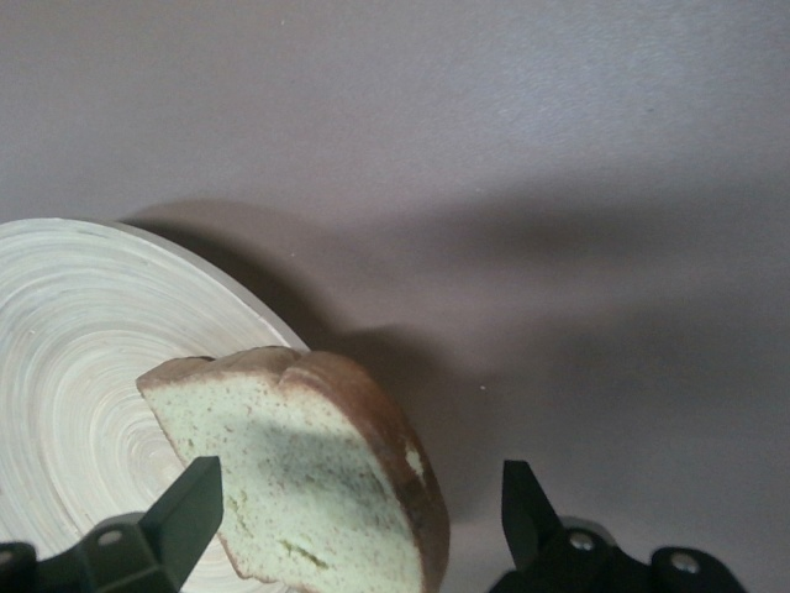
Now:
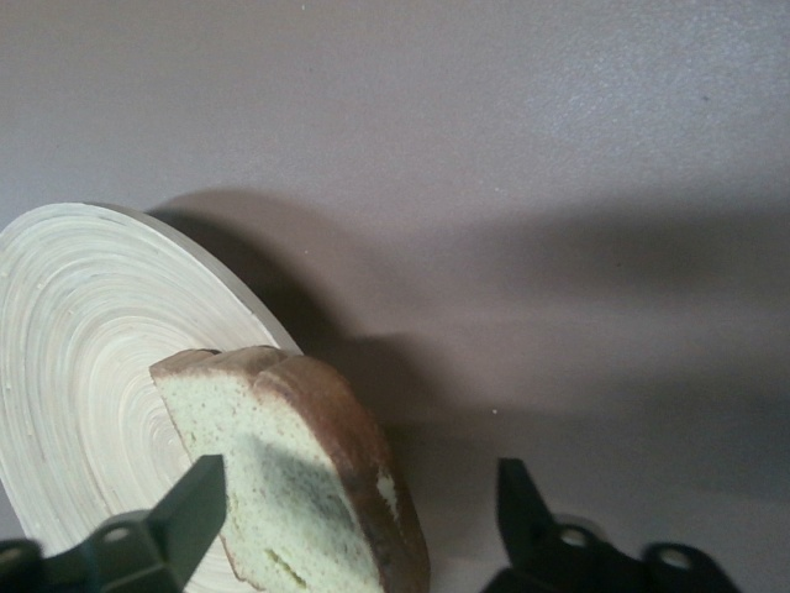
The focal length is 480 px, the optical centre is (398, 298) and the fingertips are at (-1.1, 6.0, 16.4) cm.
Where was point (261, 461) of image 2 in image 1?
[281, 454]
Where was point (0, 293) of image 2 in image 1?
out of view
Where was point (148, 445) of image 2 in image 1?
[126, 461]
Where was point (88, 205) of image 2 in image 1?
[65, 220]
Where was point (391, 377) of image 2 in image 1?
[383, 366]
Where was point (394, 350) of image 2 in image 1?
[385, 341]
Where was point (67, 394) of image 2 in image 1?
[27, 419]
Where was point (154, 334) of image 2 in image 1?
[133, 346]
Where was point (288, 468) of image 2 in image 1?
[316, 455]
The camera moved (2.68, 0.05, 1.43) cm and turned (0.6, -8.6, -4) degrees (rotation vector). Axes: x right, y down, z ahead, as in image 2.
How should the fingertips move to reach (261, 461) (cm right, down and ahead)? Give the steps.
Same point in image 1: (281, 454)
Lens distortion: small
Without the rotation = (281, 454) rotated by (-0.6, 8.6, 4) degrees = (344, 450)
Shift in x = 344 - 261 = 83 px
Pixels from centre = 344 - 398 = -54 px
Depth = (focal length × move right - pixels from centre × move ahead) / shift = (480 × 2.68 - (-54) × 1.43) / 83 = (1286.4 - (-77.22)) / 83 = 1363.62 / 83 = 16.4 cm
Right of the camera = (x - centre x) × depth / focal length = (261 - 398) × 16.4 / 480 = -4.7 cm
Down from the camera = (y - centre y) × depth / focal length = (461 - 298) × 16.4 / 480 = 5.6 cm
Offset = (right, down, depth) - fingertips = (-4.7, 5.6, 16.4) - (-1.1, 6.0, 16.4) = (-3.6, -0.4, 0.0) cm
Between the fingers? maybe
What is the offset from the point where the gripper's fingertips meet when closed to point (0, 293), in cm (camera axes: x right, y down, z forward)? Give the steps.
Same point in image 1: out of view, so can't triangulate
Depth by eye ≈ 26.9 cm
Right of the camera ≈ -22.6 cm
Down from the camera ≈ -0.3 cm
Offset = (right, down, depth) - fingertips = (-22.6, -0.3, 26.9) - (-1.1, 6.0, 16.4) = (-21.5, -6.3, 10.5) cm
Between the fingers? no
